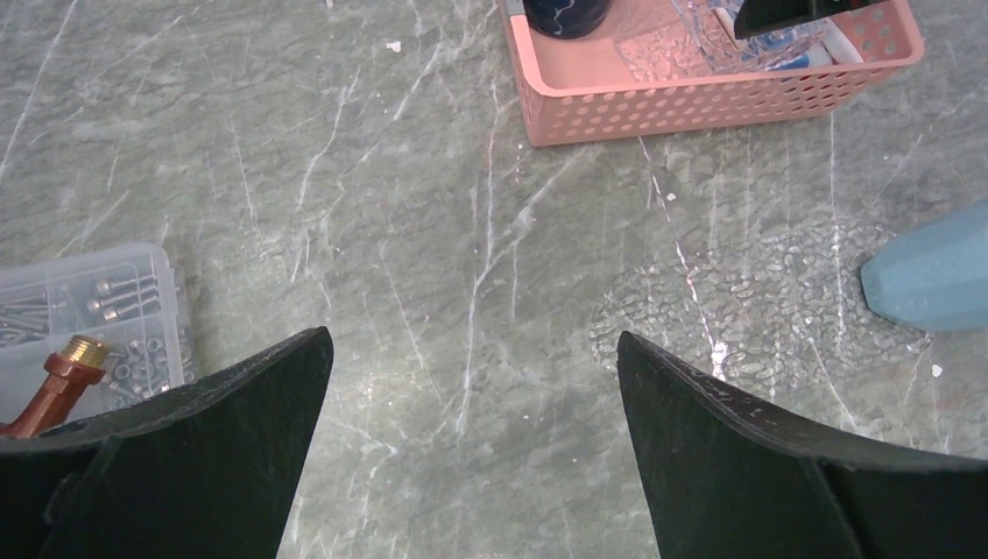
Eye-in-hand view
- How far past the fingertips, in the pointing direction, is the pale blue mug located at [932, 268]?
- 5.2 inches.
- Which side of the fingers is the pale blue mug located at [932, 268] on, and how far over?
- Right by 11.4 inches.
